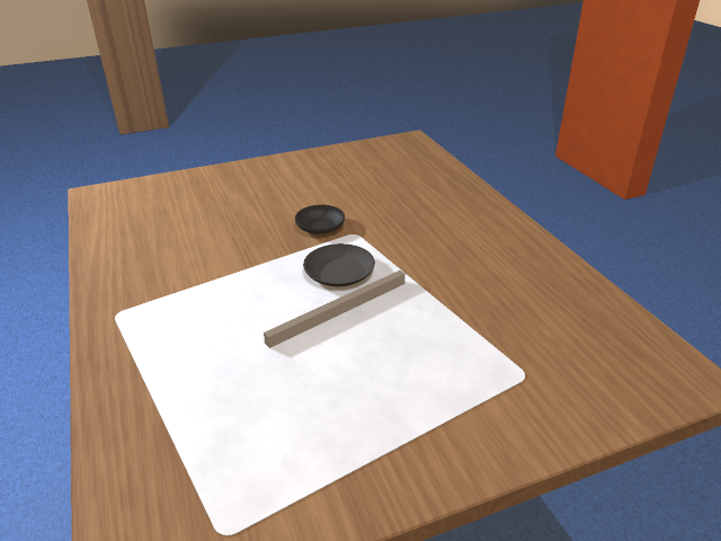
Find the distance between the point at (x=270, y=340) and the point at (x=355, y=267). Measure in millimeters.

Roughly 201 millimetres

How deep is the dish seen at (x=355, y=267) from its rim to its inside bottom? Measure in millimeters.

Roughly 14 millimetres

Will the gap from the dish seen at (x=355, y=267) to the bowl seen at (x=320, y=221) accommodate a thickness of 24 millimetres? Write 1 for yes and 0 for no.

1

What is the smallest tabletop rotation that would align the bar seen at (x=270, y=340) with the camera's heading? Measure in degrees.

Roughly 53°

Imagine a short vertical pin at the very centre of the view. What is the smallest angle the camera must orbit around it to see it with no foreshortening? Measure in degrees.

Roughly 35°

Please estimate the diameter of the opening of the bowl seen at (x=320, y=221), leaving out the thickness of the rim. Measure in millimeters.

Roughly 77 millimetres

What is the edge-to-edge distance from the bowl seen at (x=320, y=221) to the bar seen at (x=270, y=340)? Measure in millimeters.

Roughly 155 millimetres

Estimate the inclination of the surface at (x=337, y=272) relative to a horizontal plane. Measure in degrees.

Roughly 0°

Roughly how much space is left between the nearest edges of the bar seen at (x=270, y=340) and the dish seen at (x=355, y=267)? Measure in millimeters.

Roughly 18 millimetres

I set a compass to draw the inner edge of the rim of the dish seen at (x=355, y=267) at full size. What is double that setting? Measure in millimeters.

Roughly 100 millimetres

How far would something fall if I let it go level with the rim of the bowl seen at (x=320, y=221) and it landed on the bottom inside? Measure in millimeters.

Roughly 16 millimetres

